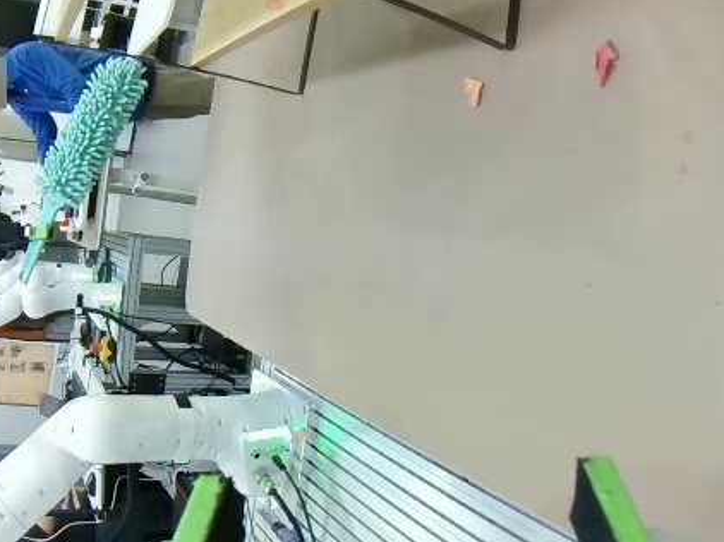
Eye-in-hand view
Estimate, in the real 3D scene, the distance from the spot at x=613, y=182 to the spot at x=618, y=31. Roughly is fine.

Roughly 12 cm.

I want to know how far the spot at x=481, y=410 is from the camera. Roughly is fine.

That's 50 cm.

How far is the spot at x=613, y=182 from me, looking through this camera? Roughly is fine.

It's roughly 41 cm from the lens.

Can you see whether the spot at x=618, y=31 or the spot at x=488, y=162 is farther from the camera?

The spot at x=488, y=162, I'd say.

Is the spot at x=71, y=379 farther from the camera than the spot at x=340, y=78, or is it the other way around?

The farther one is the spot at x=71, y=379.

